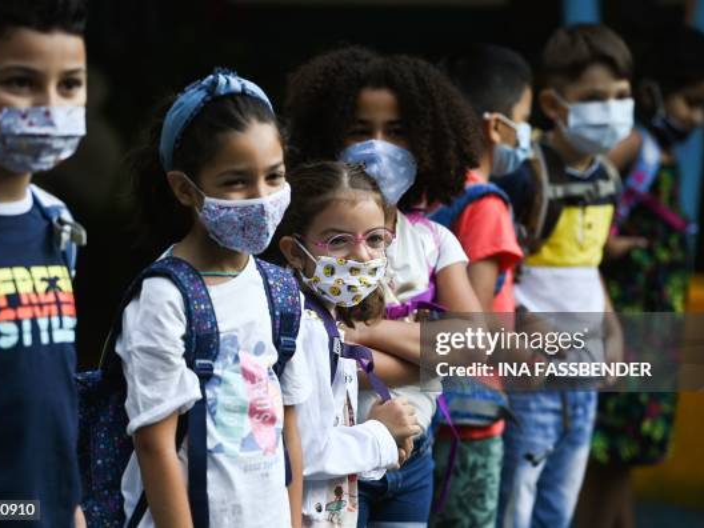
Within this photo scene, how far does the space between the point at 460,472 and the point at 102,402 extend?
7.67 feet

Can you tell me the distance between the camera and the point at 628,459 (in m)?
10.3

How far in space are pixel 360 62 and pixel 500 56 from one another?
1.24 meters

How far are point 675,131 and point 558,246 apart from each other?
5.76 ft

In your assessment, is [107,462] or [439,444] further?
[439,444]

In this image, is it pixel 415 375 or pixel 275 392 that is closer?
pixel 275 392

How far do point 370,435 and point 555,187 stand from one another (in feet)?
9.37

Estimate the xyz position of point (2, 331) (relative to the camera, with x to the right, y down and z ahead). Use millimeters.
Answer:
(-632, 122, 4986)

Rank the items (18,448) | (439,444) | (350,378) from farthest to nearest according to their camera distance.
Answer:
(439,444), (350,378), (18,448)

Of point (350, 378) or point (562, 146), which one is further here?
point (562, 146)

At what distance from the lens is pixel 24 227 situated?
5.10m

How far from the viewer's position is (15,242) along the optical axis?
5.05 m

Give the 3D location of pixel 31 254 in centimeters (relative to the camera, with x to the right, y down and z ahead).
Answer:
(-59, -2, 510)

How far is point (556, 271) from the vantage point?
9.02 meters

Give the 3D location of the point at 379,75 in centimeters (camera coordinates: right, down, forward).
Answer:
(7, -50, 737)

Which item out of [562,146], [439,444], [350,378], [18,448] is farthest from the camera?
[562,146]

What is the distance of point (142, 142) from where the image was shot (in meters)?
6.16

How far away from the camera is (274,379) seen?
18.5ft

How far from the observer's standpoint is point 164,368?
5.27 metres

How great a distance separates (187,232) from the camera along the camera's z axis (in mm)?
6018

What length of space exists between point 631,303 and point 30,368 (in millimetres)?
5619

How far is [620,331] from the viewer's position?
31.5 ft

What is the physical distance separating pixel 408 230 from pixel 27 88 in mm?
2276
